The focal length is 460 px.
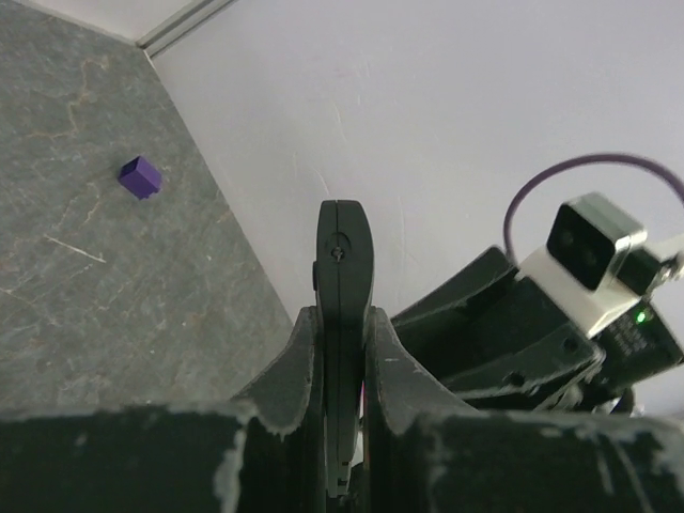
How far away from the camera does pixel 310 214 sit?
0.846m

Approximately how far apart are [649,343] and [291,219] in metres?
0.651

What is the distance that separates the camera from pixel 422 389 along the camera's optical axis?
0.082 metres

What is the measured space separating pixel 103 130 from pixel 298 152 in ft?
1.067

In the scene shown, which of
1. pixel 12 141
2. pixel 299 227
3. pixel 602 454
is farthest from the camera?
pixel 299 227

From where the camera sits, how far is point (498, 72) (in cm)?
73.9

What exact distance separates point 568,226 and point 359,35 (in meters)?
0.629

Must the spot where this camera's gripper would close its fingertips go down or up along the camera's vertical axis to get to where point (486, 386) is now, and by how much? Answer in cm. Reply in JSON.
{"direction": "down", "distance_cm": 4.4}

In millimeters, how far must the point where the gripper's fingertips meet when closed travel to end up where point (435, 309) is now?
117

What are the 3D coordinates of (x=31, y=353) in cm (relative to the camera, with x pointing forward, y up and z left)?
(38.7, -8.1, 25.8)

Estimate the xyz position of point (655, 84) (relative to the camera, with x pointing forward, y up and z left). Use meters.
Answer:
(0.696, 0.265, -0.484)

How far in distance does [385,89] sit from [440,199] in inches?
8.24

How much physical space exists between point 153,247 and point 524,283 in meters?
0.474

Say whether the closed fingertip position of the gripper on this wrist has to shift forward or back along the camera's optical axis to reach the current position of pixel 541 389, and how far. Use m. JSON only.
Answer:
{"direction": "forward", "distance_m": 0.083}

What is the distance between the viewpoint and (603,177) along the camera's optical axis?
73.8 cm

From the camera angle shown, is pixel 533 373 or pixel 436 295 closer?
pixel 533 373

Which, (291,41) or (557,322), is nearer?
(557,322)

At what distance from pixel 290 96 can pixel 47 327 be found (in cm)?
55.6

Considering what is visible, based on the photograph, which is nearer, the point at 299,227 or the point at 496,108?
the point at 496,108

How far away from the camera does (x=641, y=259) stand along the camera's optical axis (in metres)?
0.235

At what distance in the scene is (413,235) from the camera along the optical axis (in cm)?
81.9

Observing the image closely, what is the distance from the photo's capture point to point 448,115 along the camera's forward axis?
2.521 ft

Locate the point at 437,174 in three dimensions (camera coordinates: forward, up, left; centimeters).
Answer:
(79.0, 14.0, -16.5)

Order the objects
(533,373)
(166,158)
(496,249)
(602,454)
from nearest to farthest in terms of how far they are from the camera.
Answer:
1. (602,454)
2. (533,373)
3. (496,249)
4. (166,158)

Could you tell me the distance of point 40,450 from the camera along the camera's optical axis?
0.033 m

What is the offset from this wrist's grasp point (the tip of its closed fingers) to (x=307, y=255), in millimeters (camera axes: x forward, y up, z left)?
(712, 20, 65)

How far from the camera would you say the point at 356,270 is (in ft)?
0.369
